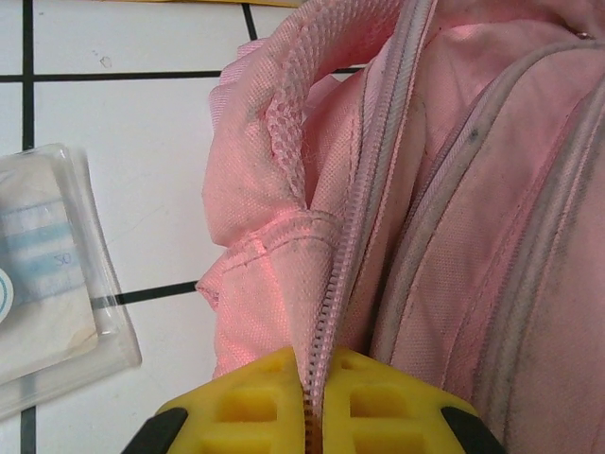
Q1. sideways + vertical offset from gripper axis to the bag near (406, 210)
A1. Right by 2.9cm and up by 2.9cm

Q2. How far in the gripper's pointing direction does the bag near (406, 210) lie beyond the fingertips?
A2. ~3.3cm

